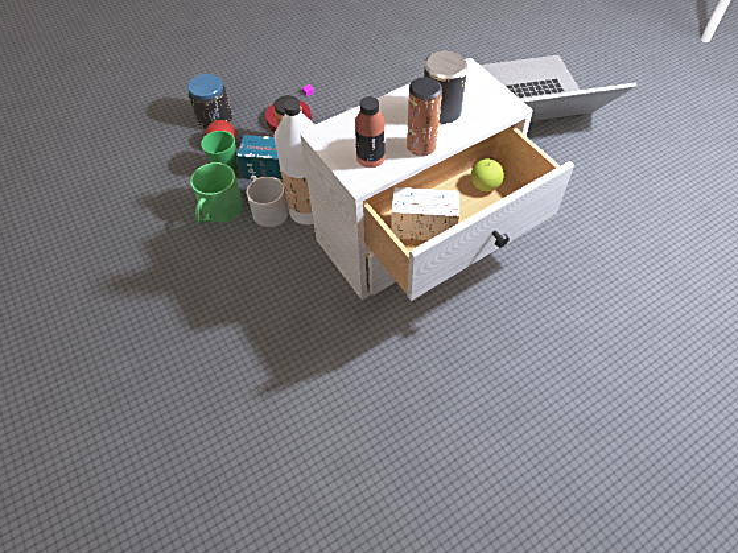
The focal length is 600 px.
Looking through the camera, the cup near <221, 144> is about 1.4m away.
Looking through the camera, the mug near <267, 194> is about 1.4m away.
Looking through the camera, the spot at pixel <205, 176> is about 1.4m away.
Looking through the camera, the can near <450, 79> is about 1.0m away.
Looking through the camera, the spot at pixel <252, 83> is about 1.6m away.
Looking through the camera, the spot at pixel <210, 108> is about 1.5m away.
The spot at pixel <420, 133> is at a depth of 1.0m.
